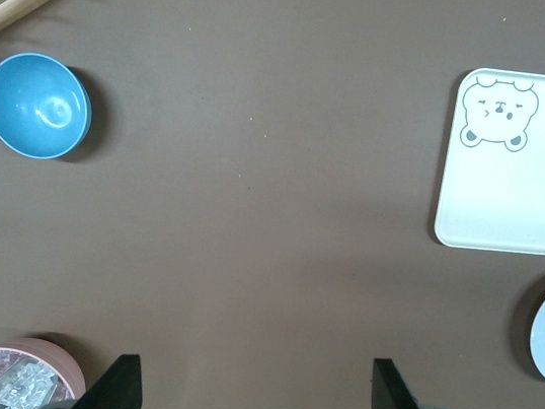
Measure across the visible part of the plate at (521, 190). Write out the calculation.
Real size ≈ 26.9 cm
Edges: (518, 251), (534, 74)
Size in the image = √((534 − 518)² + (251 − 74)²) = 178 px
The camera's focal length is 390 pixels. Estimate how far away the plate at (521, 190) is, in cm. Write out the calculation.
Distance from the camera = focal length × real size ÷ size in the image = 390 × 26.9 ÷ 178 = 58.9 cm
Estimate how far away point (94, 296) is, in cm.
62.9
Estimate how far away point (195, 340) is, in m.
0.649
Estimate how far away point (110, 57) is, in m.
0.557
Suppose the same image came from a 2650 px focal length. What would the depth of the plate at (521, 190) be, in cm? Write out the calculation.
Distance from the camera = focal length × real size ÷ size in the image = 2650 × 26.9 ÷ 178 = 400.5 cm
